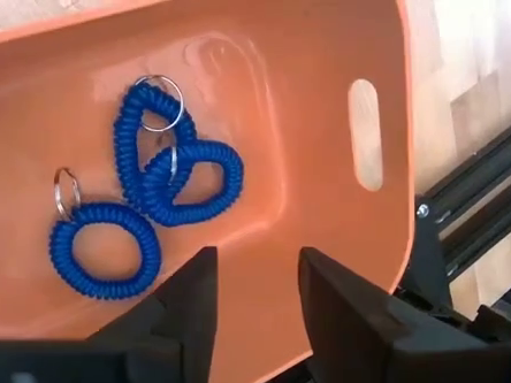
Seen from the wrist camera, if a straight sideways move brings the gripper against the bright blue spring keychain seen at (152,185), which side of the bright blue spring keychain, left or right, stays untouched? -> left
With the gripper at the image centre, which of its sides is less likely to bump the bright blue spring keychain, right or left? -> right
